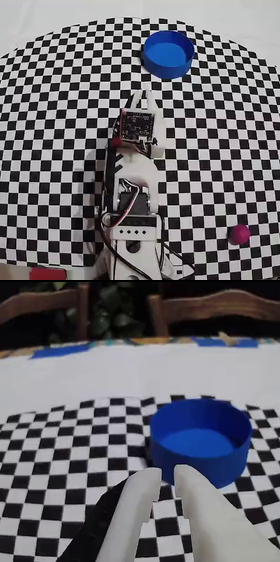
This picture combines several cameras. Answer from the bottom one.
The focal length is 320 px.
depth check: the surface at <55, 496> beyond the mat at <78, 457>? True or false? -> false
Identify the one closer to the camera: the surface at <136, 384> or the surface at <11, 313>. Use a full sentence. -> Between the surface at <136, 384> and the surface at <11, 313>, the one more in the foreground is the surface at <136, 384>.
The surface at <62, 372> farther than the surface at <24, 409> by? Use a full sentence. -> The front-to-back separation from the surface at <24, 409> back to the surface at <62, 372> is 88 millimeters.
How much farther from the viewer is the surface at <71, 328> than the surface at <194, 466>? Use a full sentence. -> Along the depth axis, the surface at <71, 328> lies beyond the surface at <194, 466> by 730 millimeters.
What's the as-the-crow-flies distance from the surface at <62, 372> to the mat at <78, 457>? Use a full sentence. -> The segment joining the surface at <62, 372> and the mat at <78, 457> has a length of 223 millimeters.
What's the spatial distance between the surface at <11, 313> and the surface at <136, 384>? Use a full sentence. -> The distance from the surface at <11, 313> to the surface at <136, 384> is 508 millimeters.
